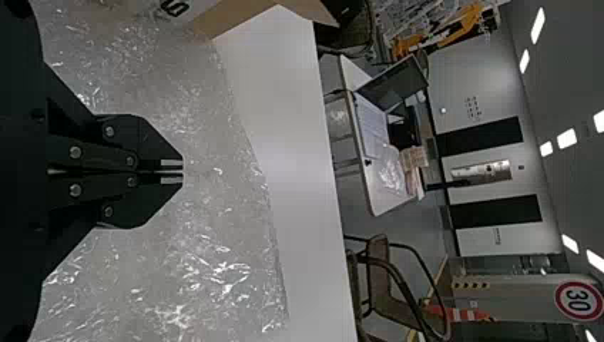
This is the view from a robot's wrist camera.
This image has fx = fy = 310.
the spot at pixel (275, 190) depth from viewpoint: 412 mm
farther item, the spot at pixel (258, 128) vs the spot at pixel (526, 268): the spot at pixel (526, 268)
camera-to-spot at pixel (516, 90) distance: 8280 mm
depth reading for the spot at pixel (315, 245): 469 mm
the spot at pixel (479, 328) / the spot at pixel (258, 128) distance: 10307 mm
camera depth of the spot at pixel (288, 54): 514 mm
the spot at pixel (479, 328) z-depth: 8399 mm
